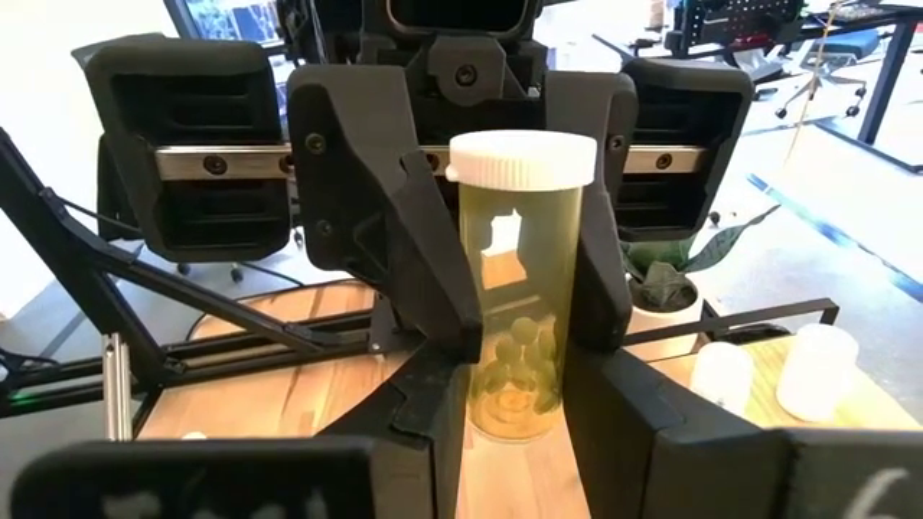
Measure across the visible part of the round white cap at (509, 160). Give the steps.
Physical size ≈ 2.6 cm
Opposite edges: (450, 160), (596, 160)
Size in pixels = 596 - 450 = 146 px
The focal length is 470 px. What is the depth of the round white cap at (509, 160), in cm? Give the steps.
Distance = focal length × physical size / size in pixels = 470 × 2.6 / 146 = 8.4 cm
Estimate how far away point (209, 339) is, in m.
0.681
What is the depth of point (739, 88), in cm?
14.9
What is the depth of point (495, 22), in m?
0.142
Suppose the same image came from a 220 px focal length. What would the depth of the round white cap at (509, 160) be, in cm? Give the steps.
Distance = focal length × physical size / size in pixels = 220 × 2.6 / 146 = 3.9 cm
